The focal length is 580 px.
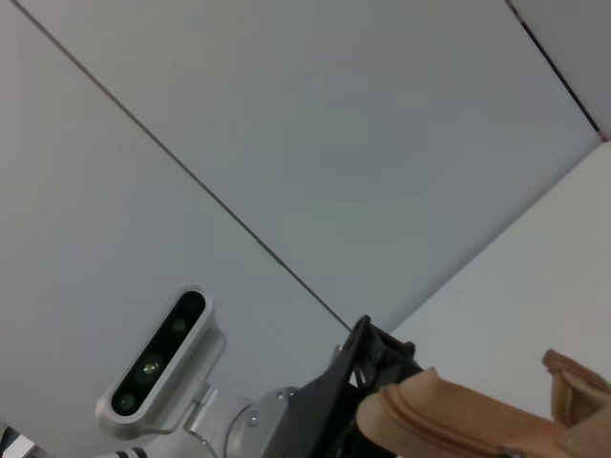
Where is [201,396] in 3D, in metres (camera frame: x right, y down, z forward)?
(-0.074, 0.112, 0.391)

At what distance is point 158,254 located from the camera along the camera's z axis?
0.69 meters

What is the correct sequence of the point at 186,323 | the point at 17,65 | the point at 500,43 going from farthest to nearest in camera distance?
1. the point at 500,43
2. the point at 17,65
3. the point at 186,323

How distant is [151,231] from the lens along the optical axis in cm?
67.8

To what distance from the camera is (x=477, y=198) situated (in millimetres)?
730

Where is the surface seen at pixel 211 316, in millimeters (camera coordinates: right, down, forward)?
(-72, 62, 416)

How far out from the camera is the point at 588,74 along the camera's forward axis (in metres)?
0.66

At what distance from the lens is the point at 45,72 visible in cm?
61.5

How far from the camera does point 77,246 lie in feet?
2.20

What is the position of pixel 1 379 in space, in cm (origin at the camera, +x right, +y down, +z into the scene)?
(-37.2, 17.9, 70.0)

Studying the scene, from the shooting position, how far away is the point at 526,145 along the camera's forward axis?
71.9 centimetres

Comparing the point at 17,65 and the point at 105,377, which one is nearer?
the point at 17,65

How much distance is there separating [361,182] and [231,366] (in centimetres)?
28.7

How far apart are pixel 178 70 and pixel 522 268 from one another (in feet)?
1.44

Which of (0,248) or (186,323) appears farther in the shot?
(0,248)

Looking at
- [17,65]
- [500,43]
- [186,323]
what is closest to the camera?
[186,323]

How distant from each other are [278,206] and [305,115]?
0.11 m

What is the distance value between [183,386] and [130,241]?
0.33 m

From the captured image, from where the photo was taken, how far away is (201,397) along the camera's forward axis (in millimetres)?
390

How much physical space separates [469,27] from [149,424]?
55.0 centimetres

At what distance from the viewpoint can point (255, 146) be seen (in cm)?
67.2

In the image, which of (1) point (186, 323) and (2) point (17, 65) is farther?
(2) point (17, 65)

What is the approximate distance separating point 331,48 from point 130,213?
29.7 centimetres
